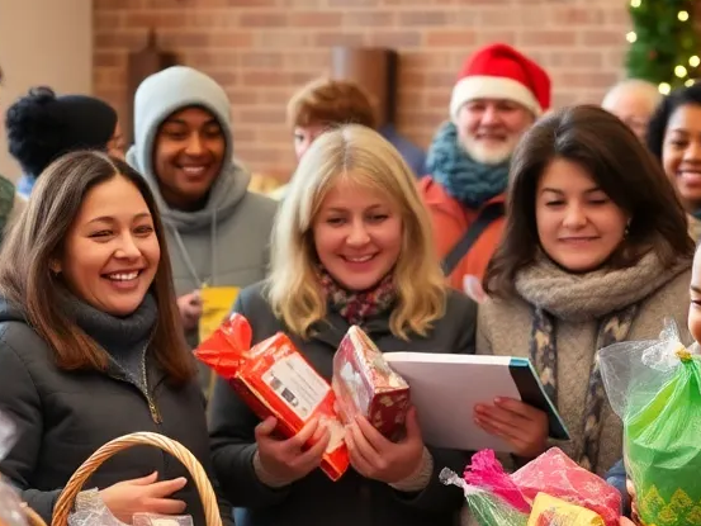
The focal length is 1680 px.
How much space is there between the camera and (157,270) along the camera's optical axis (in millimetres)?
2872

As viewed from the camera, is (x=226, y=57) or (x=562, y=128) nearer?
(x=562, y=128)

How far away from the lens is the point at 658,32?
21.3 feet

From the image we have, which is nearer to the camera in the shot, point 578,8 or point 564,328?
point 564,328

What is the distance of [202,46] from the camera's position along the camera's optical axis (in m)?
7.40

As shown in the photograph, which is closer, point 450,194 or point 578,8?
point 450,194

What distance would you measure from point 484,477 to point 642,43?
14.3 feet

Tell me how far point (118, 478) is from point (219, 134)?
59.8 inches

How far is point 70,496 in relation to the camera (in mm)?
2131

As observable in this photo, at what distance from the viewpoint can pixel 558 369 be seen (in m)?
2.93

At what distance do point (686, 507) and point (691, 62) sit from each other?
4514mm

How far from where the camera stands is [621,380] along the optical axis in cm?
238

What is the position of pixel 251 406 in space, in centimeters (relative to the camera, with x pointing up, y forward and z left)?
(-24, 288, 17)

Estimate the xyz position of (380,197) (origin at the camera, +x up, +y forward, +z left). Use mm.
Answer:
(120, 3081, -56)

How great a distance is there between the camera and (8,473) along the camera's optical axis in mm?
2671

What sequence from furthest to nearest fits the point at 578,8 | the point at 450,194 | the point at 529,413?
the point at 578,8
the point at 450,194
the point at 529,413

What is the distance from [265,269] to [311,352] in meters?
1.05

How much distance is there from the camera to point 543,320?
295 centimetres

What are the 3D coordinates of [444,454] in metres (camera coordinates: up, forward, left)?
(-0.34, 2.98, -0.17)

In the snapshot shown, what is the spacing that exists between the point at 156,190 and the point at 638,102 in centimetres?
190

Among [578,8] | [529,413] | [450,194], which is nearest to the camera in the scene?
[529,413]

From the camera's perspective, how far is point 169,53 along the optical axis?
738 cm

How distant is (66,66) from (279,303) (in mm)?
4407
